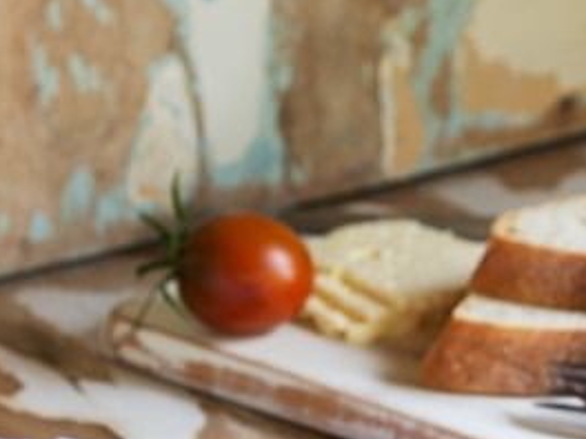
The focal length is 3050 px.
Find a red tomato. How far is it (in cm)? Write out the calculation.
Pixel: (231, 269)
Edge pixels: (140, 218), (307, 295)
Apparent size = sqrt((307 - 140)^2 + (295 - 218)^2) = 184 px
Actual size ≈ 7.0 cm
Distance = focal length * actual size / apparent size = 3050 * 7.0 / 184 = 116.0 cm
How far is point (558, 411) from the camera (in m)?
1.107
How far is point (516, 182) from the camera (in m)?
1.470
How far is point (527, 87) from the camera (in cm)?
150.7
